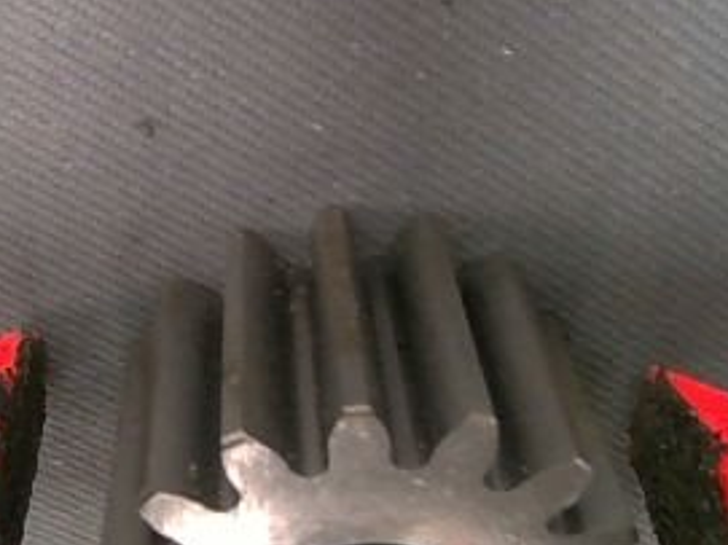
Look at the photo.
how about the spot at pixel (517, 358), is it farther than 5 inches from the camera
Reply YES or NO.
NO.
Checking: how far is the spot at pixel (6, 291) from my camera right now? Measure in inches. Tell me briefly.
Approximately 4 inches.
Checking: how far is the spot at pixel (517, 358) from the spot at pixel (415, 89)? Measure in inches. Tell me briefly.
roughly 1 inch
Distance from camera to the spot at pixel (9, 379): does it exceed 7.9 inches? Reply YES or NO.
NO.
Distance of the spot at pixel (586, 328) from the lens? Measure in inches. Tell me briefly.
Estimated at 4 inches.
